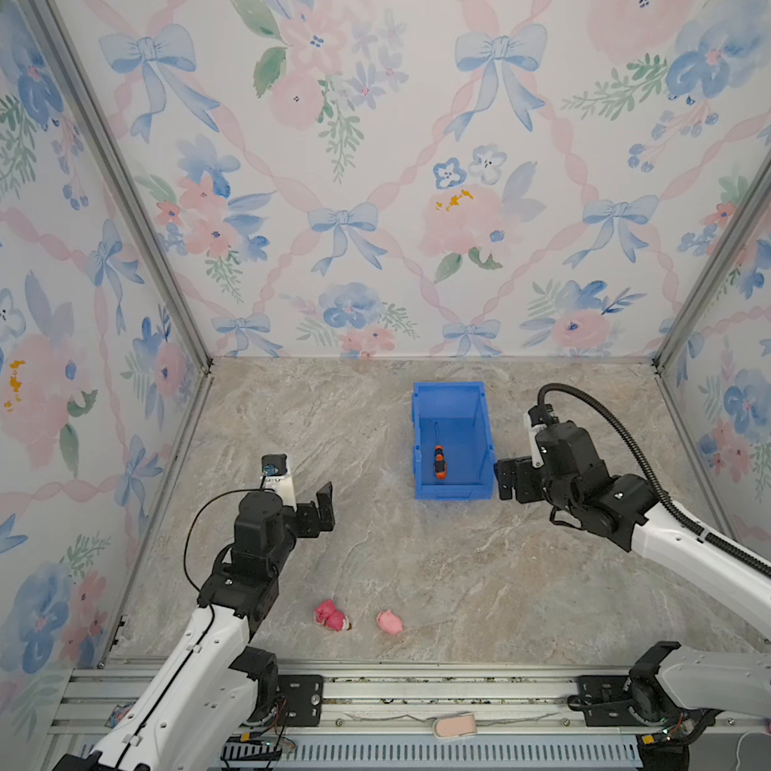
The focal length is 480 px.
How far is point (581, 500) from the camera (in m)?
0.603
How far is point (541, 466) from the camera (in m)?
0.725
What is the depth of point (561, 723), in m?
0.745
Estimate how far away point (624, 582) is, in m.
0.876
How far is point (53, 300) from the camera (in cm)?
72.2
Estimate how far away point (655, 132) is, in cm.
84.7
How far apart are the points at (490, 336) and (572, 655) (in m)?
0.727
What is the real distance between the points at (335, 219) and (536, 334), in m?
0.563
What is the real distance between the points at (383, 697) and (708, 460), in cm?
86.1
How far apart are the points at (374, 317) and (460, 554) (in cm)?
58.8
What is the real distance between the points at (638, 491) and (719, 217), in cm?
71.6
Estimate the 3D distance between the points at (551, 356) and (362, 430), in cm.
54.6
